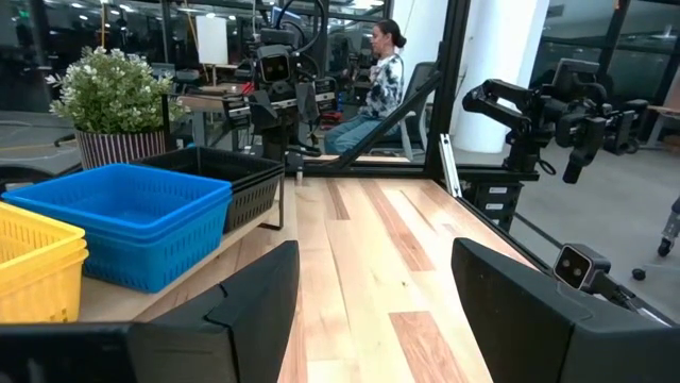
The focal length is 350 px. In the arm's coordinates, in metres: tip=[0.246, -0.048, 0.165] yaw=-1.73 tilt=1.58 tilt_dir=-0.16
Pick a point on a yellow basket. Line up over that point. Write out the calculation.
Yellow basket: at (44, 253)
Where the gripper would land: below the picture
Offset right in the picture: about -0.189 m
Offset up in the picture: about 0.088 m
Picture right, in the arm's axes = (cos(yaw), sin(yaw)) = (cos(-1.73), sin(-1.73)) = (-0.159, -0.987)
Picture up, in the arm's axes = (-sin(yaw), cos(yaw)) = (0.987, -0.159)
Move = offset right * picture right + offset up * picture up = -0.189 * (-0.159, -0.987) + 0.088 * (0.987, -0.159) = (0.117, 0.173) m
New position = tip + move = (0.246, -0.048) + (0.117, 0.173) = (0.363, 0.125) m
Length of the move = sqrt(0.117^2 + 0.173^2) = 0.209 m
Already lined up (within 0.02 m)? 0.209 >= 0.02, so no
